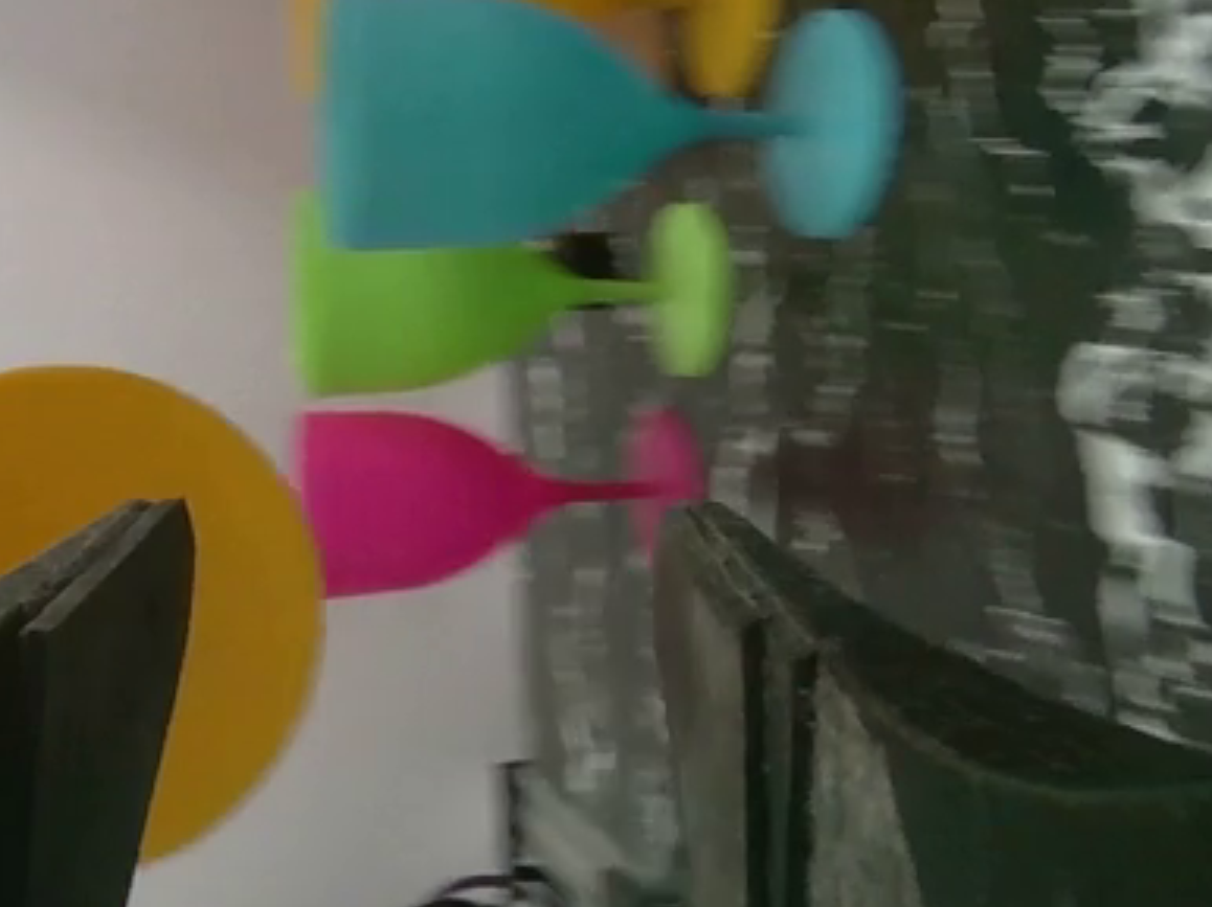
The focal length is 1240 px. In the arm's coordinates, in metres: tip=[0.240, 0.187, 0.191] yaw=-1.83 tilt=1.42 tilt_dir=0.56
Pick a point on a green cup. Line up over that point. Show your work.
Green cup: pixel (403, 318)
Where the gripper would land: right of the image
Gap right in the image ~ -0.317 m
Gap up in the image ~ -0.003 m
Image right, in the arm's axes = (cos(yaw), sin(yaw)) = (cos(-1.83), sin(-1.83)) = (-0.256, -0.967)
Image up, in the arm's axes = (-sin(yaw), cos(yaw)) = (0.967, -0.256)
Move = gap right * image right + gap up * image up = -0.317 * (-0.256, -0.967) + (-0.003) * (0.967, -0.256) = (0.078, 0.307) m
Target = tip + move = (0.240, 0.187) + (0.078, 0.307) = (0.318, 0.494) m
Distance to move = sqrt(0.078**2 + 0.307**2) = 0.317 m
Lined up already (within 0.02 m)? 0.317 >= 0.02, so no
